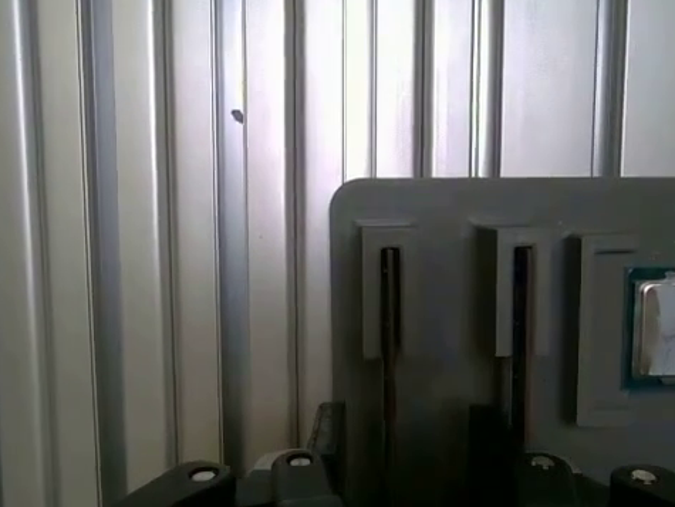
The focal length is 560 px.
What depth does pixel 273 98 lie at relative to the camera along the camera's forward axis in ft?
0.57

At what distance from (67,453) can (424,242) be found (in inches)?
5.27

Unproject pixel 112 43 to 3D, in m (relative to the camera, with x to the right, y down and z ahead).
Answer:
(-0.068, -0.064, 0.175)

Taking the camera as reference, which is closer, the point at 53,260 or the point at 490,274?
the point at 490,274

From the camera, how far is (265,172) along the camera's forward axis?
0.580 feet

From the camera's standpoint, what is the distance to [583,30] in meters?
0.17

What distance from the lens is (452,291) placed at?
16.7cm

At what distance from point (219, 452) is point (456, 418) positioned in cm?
7.8

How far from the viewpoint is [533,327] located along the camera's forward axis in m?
0.15

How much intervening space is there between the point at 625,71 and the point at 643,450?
0.12 metres

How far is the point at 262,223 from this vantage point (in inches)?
7.01

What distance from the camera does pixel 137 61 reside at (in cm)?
17.5

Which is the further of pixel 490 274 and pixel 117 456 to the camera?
pixel 117 456

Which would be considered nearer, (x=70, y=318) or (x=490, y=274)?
(x=490, y=274)

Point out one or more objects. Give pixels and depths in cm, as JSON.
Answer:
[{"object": "ram", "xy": [391, 333], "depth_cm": 15.1}, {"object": "grey holder plate", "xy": [452, 212], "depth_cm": 16.7}]

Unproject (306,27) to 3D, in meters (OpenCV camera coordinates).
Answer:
(-0.009, -0.069, 0.173)

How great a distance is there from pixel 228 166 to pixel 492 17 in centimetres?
9.4

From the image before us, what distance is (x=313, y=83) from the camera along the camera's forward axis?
0.572 feet
